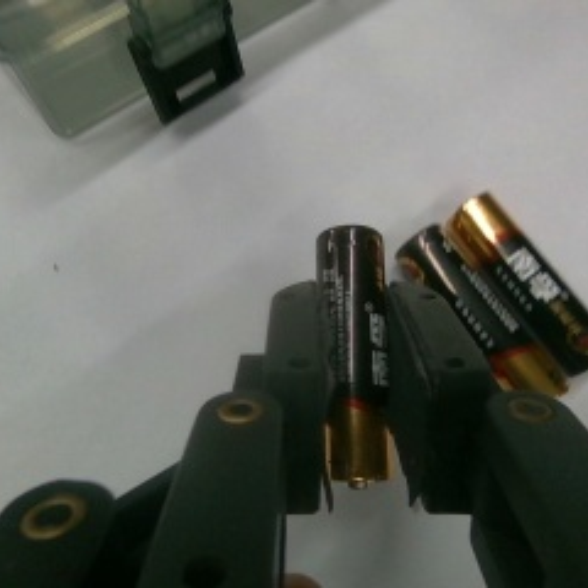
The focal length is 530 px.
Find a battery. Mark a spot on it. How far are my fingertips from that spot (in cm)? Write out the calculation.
Where the fingertips would meet: at (347, 329), depth: about 11.4 cm
Battery: at (349, 246), depth: about 10.8 cm
Ahead = object depth - fingertip depth = 10.8 - 11.4 = -0.6 cm
Right of the fingertips: about 0.0 cm
Down from the fingertips: about -1.7 cm
Distance = sqrt(ahead^2 + right^2 + down^2) = sqrt((-0.6)^2 + 0.0^2 + (-1.7)^2) = 1.8 cm
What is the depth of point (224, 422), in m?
0.07
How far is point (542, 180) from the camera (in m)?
0.15
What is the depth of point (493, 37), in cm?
17.1
